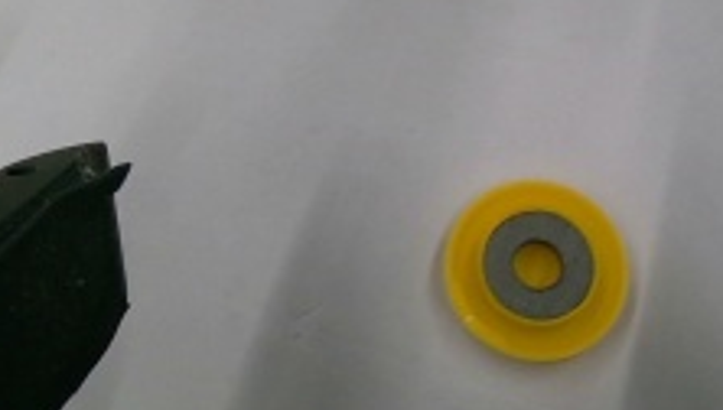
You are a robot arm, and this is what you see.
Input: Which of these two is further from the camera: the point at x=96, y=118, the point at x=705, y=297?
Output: The point at x=96, y=118.
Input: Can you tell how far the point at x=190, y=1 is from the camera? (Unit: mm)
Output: 145 millimeters.
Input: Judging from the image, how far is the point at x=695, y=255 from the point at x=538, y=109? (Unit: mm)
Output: 37 millimeters.
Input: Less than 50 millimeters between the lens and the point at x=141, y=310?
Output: No.
